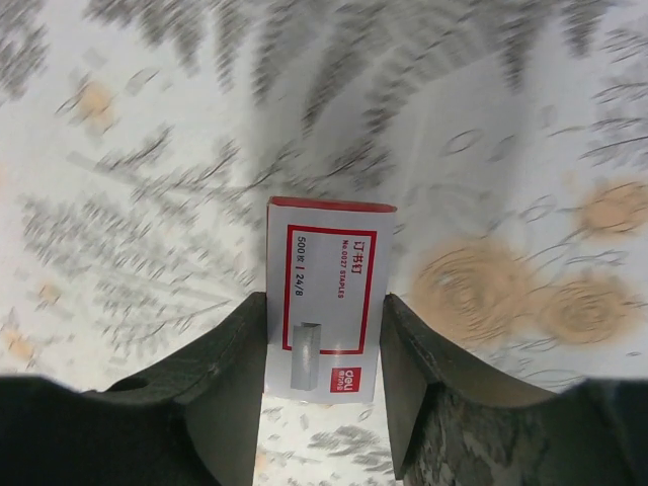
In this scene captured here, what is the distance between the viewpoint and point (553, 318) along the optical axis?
6.25 inches

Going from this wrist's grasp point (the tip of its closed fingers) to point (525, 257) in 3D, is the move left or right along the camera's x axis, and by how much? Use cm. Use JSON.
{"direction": "right", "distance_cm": 7.0}

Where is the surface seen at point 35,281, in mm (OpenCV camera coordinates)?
(-128, 17, 193)

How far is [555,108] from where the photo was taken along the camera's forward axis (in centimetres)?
13.2

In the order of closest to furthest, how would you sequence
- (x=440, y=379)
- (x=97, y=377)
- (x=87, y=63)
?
(x=440, y=379) < (x=87, y=63) < (x=97, y=377)

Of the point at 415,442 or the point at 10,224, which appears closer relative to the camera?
the point at 415,442

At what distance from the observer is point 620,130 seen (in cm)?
13.1

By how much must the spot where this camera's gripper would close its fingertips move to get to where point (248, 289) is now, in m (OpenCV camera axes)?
(-0.031, -0.002, 0.027)

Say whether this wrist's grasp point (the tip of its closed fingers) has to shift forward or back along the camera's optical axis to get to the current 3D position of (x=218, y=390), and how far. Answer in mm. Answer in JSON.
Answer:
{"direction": "back", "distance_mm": 76}

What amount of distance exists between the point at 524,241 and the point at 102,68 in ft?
0.515

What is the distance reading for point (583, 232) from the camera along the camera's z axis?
0.145 meters

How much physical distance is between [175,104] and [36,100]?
54 millimetres

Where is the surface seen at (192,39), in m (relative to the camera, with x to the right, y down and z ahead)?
(-0.042, -0.066, 0.142)

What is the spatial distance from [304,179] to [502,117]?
2.65 inches

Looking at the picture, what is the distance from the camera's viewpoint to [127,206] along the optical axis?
170 millimetres

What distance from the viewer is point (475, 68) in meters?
0.132

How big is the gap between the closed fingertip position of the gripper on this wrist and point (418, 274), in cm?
3.8

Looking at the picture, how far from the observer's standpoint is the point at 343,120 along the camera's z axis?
5.68 inches

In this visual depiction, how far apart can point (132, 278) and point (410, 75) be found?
13.5 cm

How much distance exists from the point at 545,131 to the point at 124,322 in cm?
18.2

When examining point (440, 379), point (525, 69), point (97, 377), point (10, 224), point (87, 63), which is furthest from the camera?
point (97, 377)

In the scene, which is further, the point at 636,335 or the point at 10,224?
the point at 10,224

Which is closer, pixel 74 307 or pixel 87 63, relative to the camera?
pixel 87 63

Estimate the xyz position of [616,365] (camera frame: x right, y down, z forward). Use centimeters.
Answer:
(11.0, 4.6, 16.2)

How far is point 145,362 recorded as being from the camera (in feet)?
0.660

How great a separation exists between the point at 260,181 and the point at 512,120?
3.37 inches

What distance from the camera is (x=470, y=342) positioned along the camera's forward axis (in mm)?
169
